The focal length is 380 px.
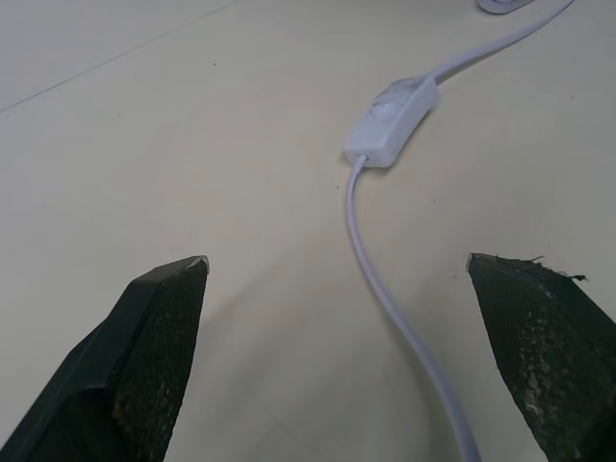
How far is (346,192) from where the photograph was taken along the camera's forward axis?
17.4 centimetres

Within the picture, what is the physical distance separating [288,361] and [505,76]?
0.20 m

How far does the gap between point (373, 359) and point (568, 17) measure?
25.0 centimetres

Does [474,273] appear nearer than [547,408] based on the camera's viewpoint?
No

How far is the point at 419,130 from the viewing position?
0.20 m

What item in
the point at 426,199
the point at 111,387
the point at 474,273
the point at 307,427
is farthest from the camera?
the point at 426,199

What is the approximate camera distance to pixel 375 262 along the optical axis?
156 millimetres

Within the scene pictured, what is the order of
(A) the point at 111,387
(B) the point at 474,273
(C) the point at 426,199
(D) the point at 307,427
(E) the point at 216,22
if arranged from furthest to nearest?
(E) the point at 216,22, (C) the point at 426,199, (D) the point at 307,427, (B) the point at 474,273, (A) the point at 111,387

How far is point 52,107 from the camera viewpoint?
23.2cm

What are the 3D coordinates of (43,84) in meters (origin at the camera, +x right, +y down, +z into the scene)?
(-0.173, -0.098, 0.246)

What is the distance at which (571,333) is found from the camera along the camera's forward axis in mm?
63

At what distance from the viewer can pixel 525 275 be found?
0.08m

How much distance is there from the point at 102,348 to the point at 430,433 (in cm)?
10.3

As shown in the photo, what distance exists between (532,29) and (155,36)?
25.0 centimetres

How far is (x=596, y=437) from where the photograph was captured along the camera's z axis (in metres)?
0.06

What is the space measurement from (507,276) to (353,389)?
0.231 feet

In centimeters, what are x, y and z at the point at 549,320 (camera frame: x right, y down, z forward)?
(4.4, 1.6, 6.9)

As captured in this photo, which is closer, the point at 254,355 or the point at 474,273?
the point at 474,273

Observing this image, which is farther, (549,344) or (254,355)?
(254,355)

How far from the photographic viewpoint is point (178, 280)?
8.2 cm

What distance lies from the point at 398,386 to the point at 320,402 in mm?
27

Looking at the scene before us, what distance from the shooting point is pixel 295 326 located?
14.3cm

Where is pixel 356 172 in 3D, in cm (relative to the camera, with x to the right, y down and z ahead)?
(2.3, -2.8, 17.6)
